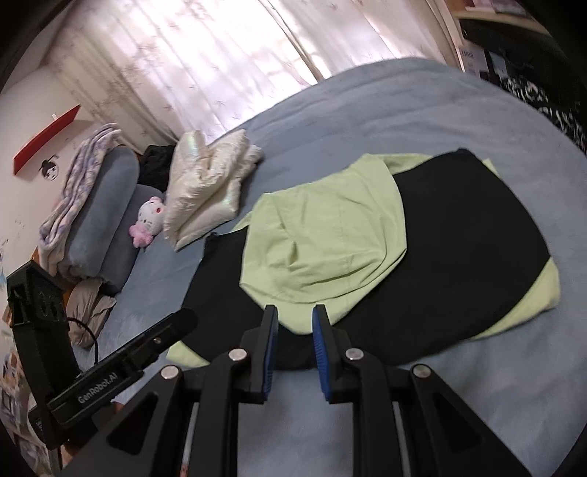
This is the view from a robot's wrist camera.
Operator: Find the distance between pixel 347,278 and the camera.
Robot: around 27.0 centimeters
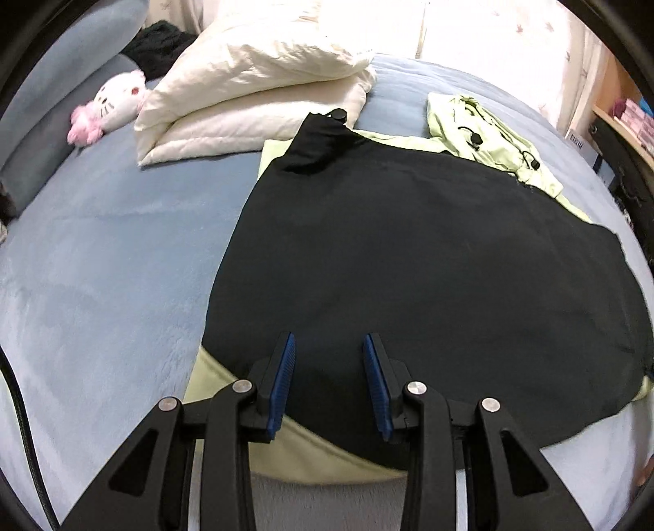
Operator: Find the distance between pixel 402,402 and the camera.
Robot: around 7.2 centimeters
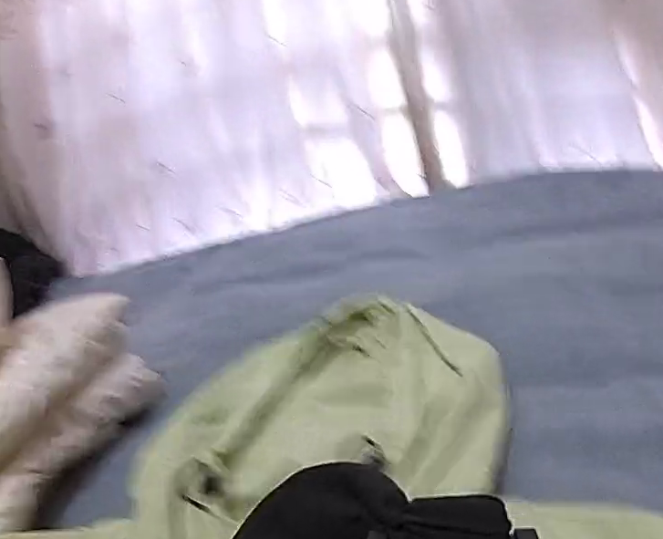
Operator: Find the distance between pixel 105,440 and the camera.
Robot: around 44.6 centimeters
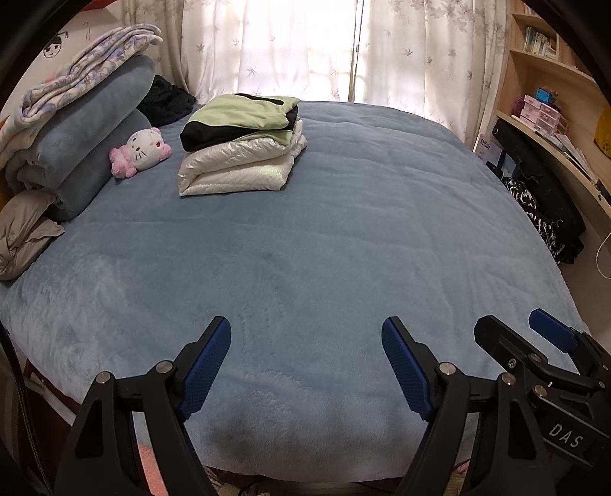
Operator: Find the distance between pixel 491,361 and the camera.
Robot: around 26.9 centimeters
